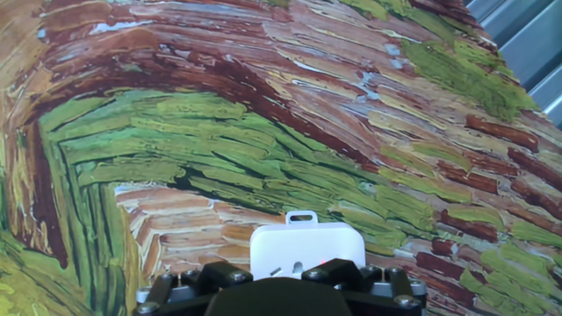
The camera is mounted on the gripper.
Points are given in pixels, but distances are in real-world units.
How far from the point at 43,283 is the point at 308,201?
about 19 cm
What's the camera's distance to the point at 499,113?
about 29 cm
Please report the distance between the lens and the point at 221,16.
about 28 cm
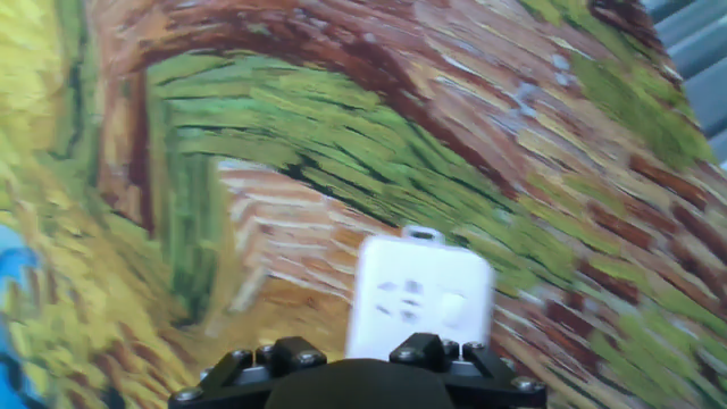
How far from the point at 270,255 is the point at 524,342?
about 17 cm
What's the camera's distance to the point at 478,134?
about 32 cm
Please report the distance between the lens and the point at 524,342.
about 32 cm
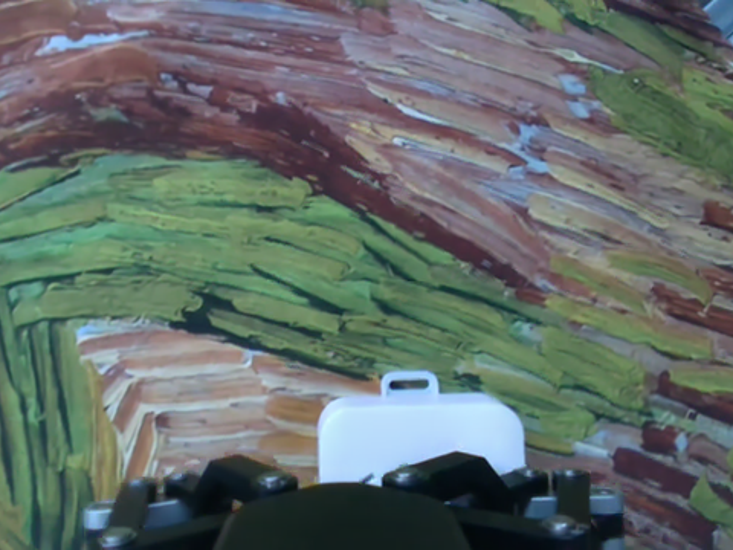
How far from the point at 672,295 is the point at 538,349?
about 6 cm
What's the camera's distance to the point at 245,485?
about 14 cm
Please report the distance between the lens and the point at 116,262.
about 27 cm
